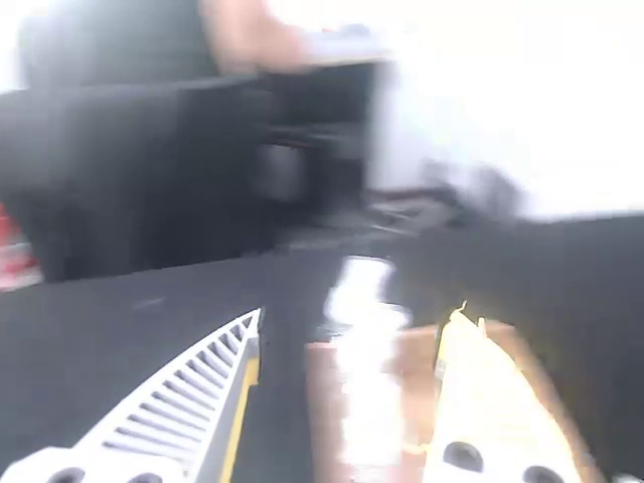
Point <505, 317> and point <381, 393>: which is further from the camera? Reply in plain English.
I'd go with point <505, 317>.
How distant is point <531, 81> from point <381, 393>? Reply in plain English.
Close to 1173mm.
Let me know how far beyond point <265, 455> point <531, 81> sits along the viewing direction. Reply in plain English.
Close to 911mm.
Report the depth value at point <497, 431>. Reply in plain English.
It's about 80mm away.
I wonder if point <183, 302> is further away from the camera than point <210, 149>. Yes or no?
no
